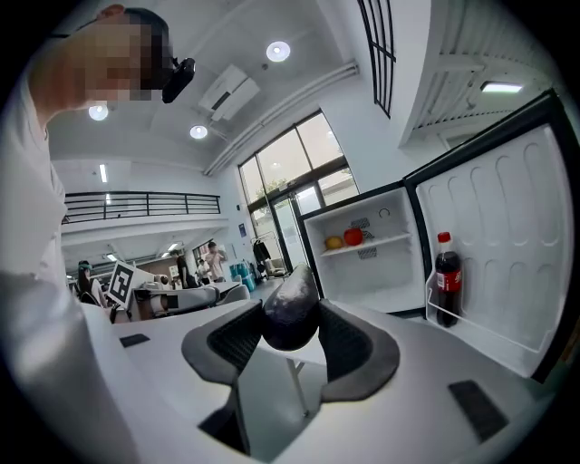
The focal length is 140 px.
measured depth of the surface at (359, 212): 2.0 feet
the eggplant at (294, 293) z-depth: 0.3 feet
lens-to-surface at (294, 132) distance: 11.7 feet
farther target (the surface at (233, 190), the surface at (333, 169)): the surface at (233, 190)
